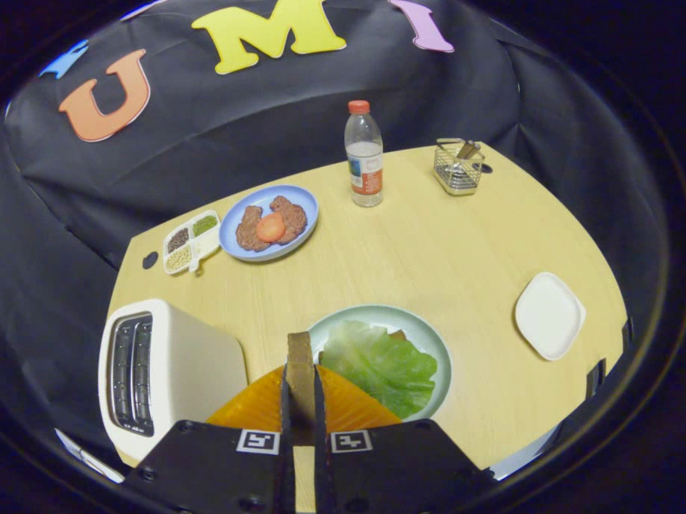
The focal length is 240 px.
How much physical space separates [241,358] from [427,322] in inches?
9.60

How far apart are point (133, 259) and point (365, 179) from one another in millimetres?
632

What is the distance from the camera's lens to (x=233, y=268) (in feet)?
1.320

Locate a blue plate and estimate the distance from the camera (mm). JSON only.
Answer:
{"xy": [239, 214], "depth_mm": 475}

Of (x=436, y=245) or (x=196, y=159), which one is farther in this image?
(x=196, y=159)

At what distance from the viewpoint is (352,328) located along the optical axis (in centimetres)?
28.7

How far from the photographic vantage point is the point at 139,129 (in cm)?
37.4

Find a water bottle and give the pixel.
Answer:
(364,155)

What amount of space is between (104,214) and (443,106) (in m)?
1.220

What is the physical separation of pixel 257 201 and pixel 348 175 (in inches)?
8.92

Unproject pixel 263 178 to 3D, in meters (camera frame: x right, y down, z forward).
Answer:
(-0.235, -0.277, 0.669)

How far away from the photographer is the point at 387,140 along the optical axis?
0.689 m

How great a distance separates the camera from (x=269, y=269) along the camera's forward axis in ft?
1.284

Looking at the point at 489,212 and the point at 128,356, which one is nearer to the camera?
the point at 128,356

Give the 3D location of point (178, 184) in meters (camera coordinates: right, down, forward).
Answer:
(-0.478, -0.258, 0.563)

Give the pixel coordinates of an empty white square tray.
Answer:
(549, 315)

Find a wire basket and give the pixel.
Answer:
(457, 168)

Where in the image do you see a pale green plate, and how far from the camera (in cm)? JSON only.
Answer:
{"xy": [433, 341], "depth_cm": 26.2}

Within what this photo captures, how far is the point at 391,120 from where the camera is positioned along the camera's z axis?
63.1 centimetres

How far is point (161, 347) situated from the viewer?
0.466ft

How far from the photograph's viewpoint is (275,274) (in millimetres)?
384

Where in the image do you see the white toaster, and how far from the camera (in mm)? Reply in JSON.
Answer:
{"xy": [172, 371], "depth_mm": 134}

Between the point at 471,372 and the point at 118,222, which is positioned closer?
the point at 471,372
